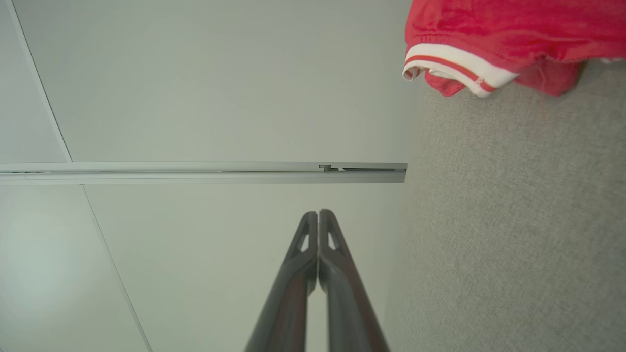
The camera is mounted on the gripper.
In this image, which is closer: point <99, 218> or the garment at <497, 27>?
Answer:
The garment at <497, 27>
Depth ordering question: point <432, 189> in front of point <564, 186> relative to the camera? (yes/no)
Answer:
No
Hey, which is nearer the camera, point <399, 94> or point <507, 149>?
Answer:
Point <507, 149>
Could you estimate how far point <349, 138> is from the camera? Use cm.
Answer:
About 73.1 cm
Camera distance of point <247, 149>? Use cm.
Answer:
About 74.2 cm
